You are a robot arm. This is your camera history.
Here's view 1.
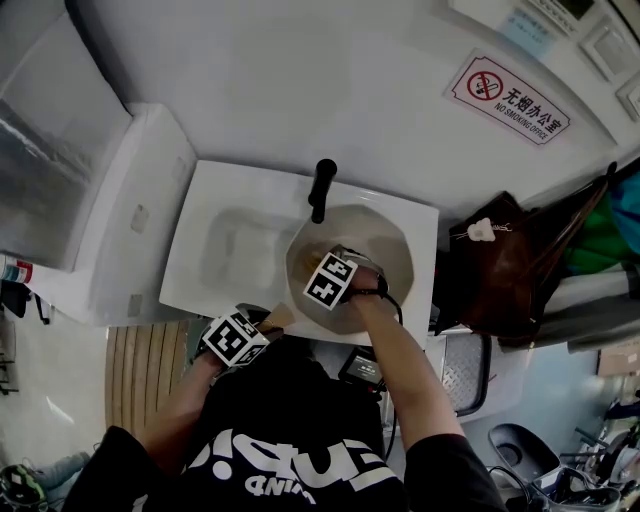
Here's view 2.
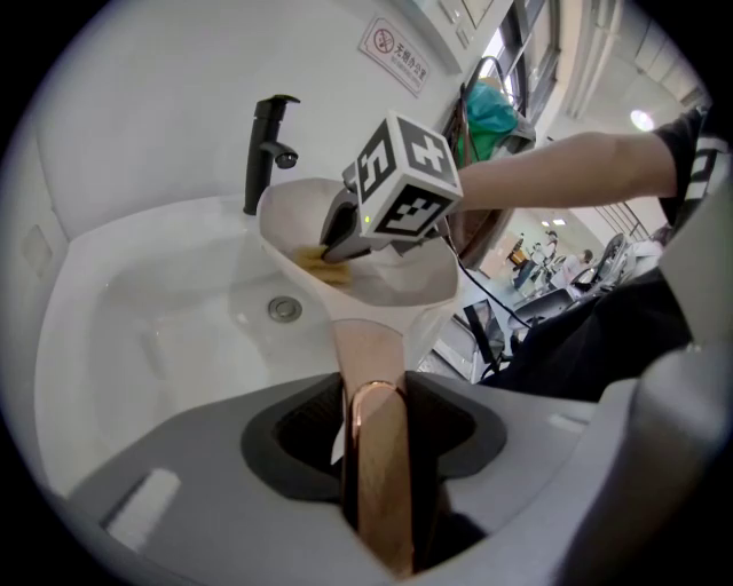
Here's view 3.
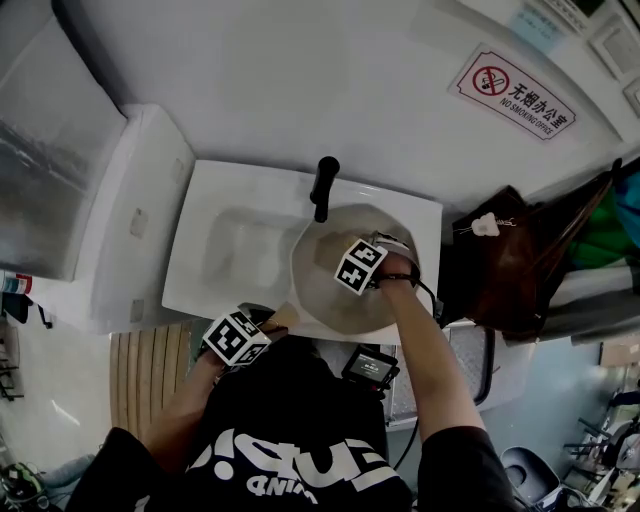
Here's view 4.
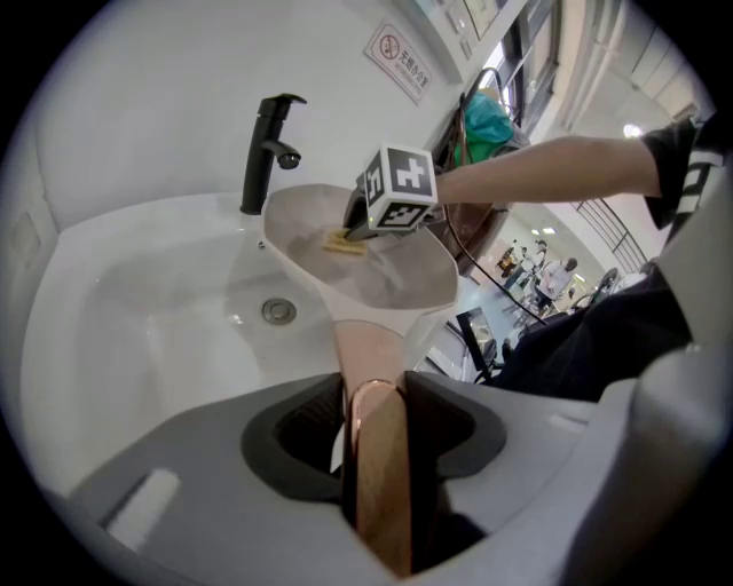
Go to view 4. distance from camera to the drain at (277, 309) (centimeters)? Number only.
28.6
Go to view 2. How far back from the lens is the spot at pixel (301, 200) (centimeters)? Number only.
27.0
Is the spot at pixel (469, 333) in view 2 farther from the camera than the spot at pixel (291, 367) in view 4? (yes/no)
Yes
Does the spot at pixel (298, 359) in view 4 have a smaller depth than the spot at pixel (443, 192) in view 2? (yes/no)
No
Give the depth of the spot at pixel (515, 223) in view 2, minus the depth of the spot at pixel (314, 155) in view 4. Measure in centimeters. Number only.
216.9
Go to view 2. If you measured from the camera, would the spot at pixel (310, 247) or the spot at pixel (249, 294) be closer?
spot at pixel (310, 247)
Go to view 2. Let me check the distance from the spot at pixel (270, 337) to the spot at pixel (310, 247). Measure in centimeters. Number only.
15.7
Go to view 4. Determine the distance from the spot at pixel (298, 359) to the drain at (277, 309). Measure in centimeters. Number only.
9.8
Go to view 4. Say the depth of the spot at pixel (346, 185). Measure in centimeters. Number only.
45.9
